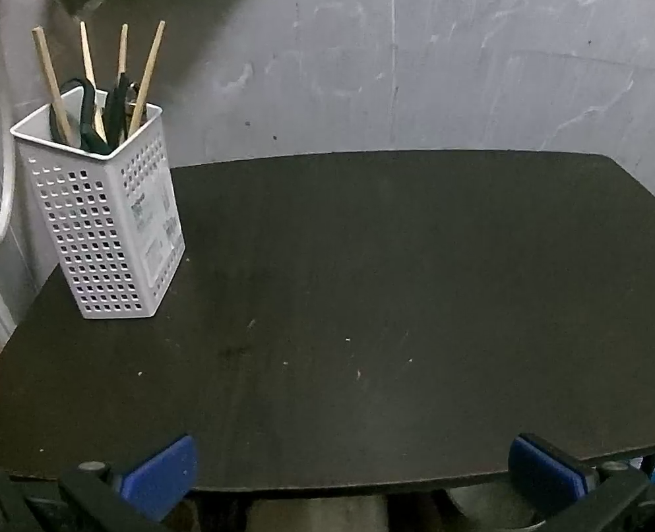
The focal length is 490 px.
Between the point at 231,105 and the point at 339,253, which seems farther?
the point at 231,105

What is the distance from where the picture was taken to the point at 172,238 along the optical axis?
1.330 feet

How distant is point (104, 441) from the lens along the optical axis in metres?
0.276

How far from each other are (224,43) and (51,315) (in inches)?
14.93

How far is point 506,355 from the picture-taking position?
32.0cm

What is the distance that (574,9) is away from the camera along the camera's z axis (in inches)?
20.35

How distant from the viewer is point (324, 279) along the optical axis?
401mm

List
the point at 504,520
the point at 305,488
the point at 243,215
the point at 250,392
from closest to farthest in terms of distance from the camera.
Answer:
1. the point at 305,488
2. the point at 250,392
3. the point at 243,215
4. the point at 504,520

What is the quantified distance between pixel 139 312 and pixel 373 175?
0.309m

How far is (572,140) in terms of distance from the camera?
0.621 metres

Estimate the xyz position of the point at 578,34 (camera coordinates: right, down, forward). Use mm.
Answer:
(323, -314, 536)

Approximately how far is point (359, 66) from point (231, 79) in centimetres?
15.9

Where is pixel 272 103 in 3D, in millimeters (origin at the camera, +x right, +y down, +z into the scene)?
(-72, -208, 601)

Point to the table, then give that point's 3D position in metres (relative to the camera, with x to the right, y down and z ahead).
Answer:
(413, 323), at (0.063, 0.042, 0.353)

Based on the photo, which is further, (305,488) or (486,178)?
(486,178)

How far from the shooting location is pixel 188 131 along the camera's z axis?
0.619m

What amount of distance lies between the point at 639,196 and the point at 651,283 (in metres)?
0.175

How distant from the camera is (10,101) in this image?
55.7cm
